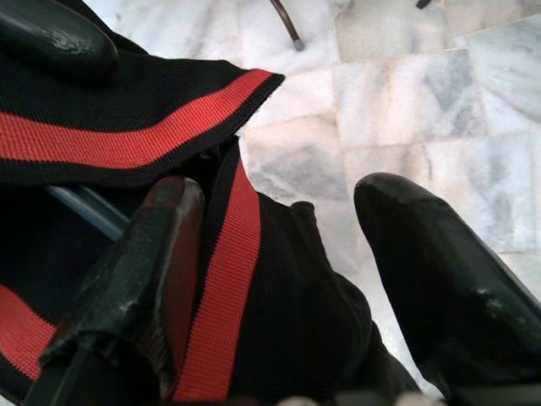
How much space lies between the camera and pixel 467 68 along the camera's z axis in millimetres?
863

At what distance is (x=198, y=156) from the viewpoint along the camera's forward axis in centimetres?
11.6

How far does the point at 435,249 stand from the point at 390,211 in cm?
1.8

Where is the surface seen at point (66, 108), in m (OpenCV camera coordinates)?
(-0.060, -0.027, 0.101)

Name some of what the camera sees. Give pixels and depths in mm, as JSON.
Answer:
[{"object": "thin grey bar", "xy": [80, 211], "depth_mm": 91}]

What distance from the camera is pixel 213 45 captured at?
3.392 feet

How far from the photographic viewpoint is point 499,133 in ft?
2.624

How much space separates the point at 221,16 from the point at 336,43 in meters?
0.377

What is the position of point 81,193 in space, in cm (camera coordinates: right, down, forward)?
(-5.1, -0.2, 9.2)

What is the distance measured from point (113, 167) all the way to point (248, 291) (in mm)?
53

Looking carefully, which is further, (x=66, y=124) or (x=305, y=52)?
(x=305, y=52)

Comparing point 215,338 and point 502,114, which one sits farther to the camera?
point 502,114

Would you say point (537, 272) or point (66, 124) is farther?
point (537, 272)

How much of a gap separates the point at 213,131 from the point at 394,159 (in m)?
0.779

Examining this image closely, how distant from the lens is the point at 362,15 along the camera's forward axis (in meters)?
0.967

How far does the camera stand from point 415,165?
2.662ft

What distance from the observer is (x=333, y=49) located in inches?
37.39

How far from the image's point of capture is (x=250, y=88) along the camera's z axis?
0.130 metres
